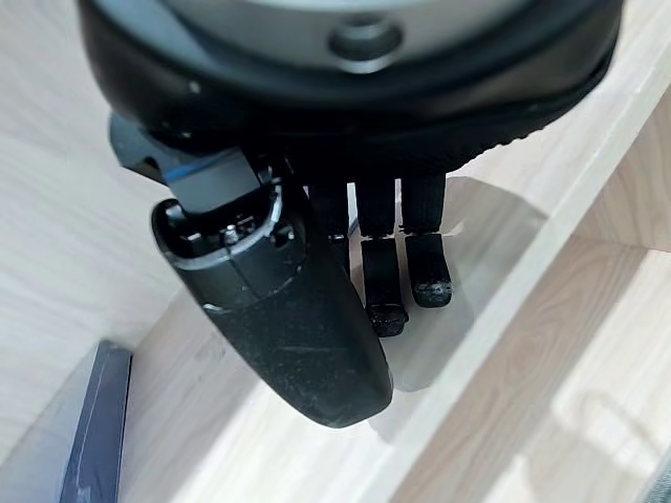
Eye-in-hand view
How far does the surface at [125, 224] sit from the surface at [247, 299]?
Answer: 371 millimetres
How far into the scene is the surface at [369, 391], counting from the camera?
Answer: 89 millimetres
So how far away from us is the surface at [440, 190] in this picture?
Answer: 124 millimetres
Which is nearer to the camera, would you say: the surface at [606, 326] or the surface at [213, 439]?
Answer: the surface at [213, 439]
